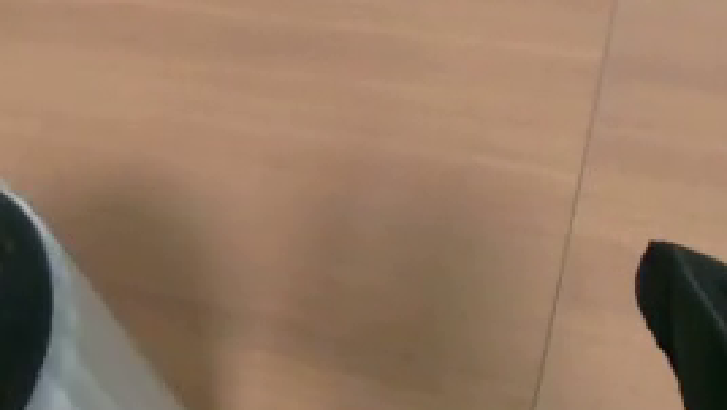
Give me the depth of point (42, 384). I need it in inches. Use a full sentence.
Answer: From the viewpoint of this photo, point (42, 384) is 9.9 inches away.
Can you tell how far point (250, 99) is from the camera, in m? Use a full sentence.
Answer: The estimated depth of point (250, 99) from the camera is 0.603 meters.
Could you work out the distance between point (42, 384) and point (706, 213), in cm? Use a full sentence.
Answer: Point (42, 384) and point (706, 213) are 38.4 centimeters apart.
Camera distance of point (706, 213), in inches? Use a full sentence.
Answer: Point (706, 213) appears at a camera distance of 20.2 inches.
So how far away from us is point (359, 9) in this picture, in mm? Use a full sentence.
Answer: The distance from the camera to point (359, 9) is 660 millimeters.
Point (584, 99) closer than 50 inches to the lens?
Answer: Yes.
